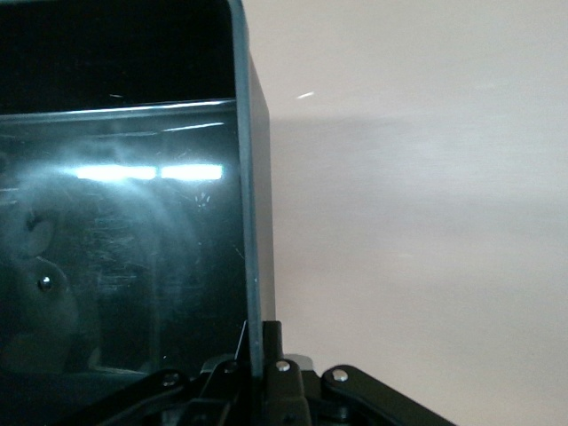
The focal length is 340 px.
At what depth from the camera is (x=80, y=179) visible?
0.216m

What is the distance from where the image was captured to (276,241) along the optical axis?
0.272 m

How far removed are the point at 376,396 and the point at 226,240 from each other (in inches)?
5.35

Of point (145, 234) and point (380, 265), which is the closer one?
point (145, 234)

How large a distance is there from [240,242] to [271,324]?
70 mm

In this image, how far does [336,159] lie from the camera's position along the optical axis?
0.875 feet

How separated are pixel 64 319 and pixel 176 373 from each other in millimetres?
160

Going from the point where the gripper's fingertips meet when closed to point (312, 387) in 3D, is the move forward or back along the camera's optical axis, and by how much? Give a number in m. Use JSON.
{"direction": "back", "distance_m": 0.051}

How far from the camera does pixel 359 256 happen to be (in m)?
0.274

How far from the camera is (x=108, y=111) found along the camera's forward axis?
210 mm

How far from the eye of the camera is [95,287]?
223 mm

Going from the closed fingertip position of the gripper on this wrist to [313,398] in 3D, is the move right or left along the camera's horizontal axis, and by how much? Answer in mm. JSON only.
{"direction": "right", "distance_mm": 19}

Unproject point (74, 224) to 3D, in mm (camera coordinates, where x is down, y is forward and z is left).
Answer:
(7, 219, 137)

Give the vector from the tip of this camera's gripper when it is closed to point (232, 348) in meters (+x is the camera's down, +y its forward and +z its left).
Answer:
(0.027, 0.058, 0.024)

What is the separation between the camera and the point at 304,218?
0.889 feet

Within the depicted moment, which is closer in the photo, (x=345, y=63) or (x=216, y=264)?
(x=216, y=264)

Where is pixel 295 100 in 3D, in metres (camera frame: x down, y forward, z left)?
(-0.087, 0.263, -0.007)

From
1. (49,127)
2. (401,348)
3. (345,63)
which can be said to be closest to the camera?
(49,127)

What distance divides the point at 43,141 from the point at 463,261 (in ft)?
1.028

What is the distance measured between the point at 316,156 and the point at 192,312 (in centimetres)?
14.4

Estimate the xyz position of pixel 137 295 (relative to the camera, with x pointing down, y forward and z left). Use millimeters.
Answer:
(52, 221, 97)

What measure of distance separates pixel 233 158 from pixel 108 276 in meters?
0.113

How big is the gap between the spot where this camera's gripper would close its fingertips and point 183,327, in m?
0.081

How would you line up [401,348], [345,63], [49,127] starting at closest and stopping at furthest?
[49,127], [345,63], [401,348]

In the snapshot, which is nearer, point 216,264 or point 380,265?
point 216,264

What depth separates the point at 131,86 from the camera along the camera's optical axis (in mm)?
176

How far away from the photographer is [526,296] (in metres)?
0.277
